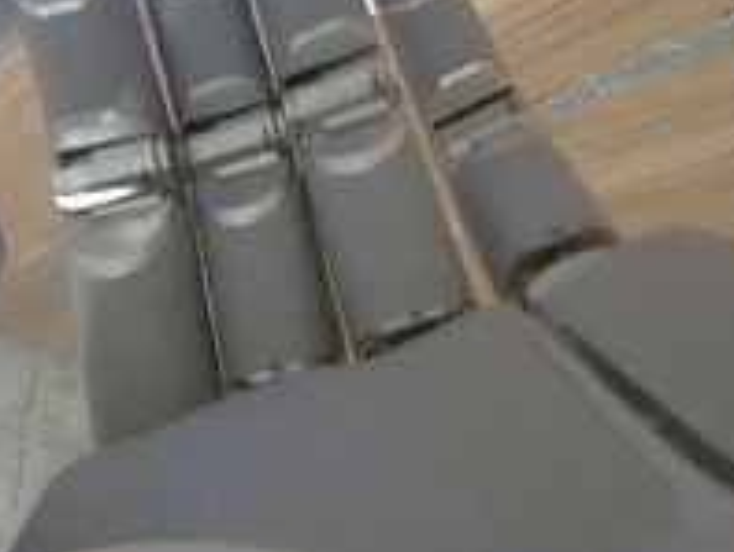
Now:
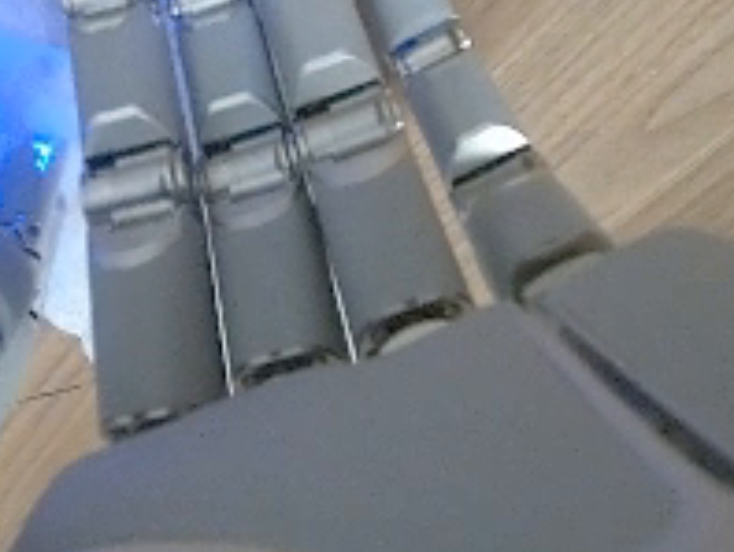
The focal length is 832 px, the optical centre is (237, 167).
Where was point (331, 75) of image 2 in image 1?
moved
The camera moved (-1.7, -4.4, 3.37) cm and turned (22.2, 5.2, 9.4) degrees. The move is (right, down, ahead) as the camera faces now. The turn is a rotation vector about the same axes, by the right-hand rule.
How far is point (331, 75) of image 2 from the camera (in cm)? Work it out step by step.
Match in image 1: it moved, so can't triangulate
Depth by eye ≈ 10.7 cm
